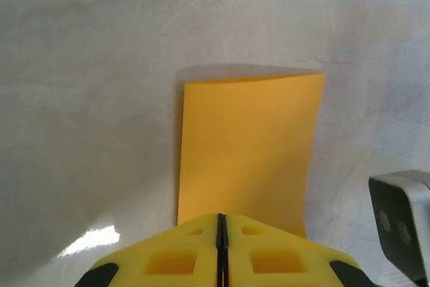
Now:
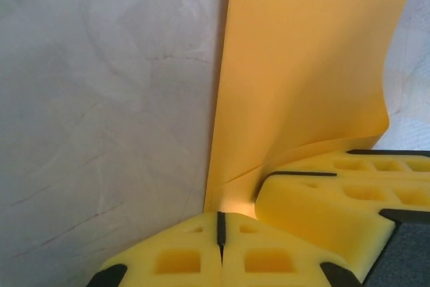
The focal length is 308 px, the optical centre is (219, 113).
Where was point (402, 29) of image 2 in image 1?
[319, 168]
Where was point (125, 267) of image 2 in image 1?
on the gripper
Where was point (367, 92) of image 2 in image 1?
[297, 217]
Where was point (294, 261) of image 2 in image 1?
on the gripper
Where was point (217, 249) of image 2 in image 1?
on the gripper
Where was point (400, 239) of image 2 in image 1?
out of view
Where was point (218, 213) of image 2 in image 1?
on the gripper
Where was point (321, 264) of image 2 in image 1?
on the gripper
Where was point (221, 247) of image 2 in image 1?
on the gripper
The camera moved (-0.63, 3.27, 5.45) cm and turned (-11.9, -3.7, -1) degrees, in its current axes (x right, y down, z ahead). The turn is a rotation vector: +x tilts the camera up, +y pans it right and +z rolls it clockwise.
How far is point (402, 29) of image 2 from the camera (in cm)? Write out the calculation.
In image 1: (319, 168)
Lens distortion: small
Without the rotation = (319, 168) rotated by (11.9, 3.7, 1) degrees = (339, 106)
Shift in y = 106 - 29 = 77 px
Pixels from centre = 106 - 113 = -7 px
Depth = (focal length * move down - pixels from centre * move ahead) / shift = (308 * 3.27 - (-7) * 5.45) / 77 = (1007.16 - (-38.15)) / 77 = 1045.31 / 77 = 13.6 cm
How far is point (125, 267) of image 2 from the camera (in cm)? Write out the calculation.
In image 1: it moves with the camera, so can't triangulate
Depth by eye: about 6.2 cm
